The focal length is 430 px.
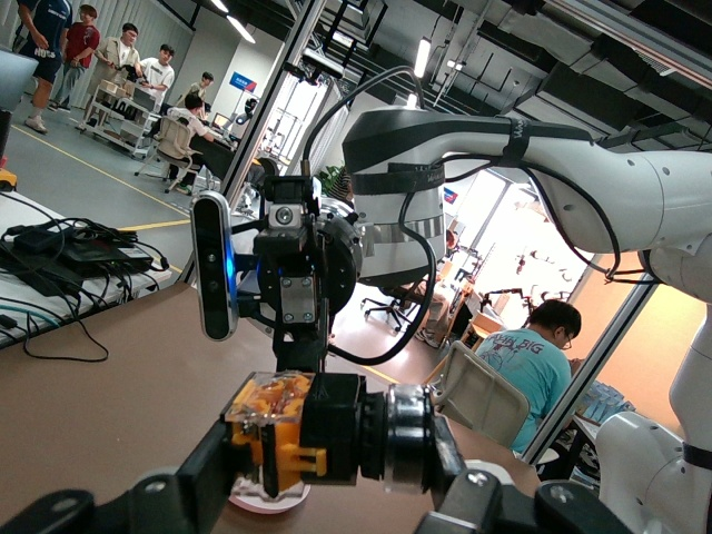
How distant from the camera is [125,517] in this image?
0.104 meters

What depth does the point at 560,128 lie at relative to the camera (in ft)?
1.310

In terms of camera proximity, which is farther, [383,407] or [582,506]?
[383,407]

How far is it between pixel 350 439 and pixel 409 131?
30.6 cm

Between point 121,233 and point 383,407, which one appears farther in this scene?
point 121,233

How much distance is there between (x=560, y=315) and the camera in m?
2.168

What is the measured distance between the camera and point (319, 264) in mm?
348

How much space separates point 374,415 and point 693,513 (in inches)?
23.78

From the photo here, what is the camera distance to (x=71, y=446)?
1.965 feet

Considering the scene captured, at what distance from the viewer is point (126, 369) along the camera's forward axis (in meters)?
0.806

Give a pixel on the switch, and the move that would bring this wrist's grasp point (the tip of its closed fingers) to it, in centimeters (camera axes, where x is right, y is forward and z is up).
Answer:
(292,428), offset (-1.0, -3.3, 1.4)

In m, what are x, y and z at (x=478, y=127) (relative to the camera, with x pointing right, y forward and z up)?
(0.108, 0.389, 0.131)

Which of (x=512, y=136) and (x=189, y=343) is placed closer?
(x=512, y=136)

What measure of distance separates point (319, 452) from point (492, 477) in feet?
0.164

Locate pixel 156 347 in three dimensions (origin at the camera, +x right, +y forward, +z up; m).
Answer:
(-0.438, 0.925, -0.163)

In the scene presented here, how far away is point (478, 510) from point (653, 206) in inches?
16.42

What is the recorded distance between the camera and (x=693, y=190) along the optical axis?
1.353 feet

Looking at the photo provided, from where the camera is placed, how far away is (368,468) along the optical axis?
0.442 feet
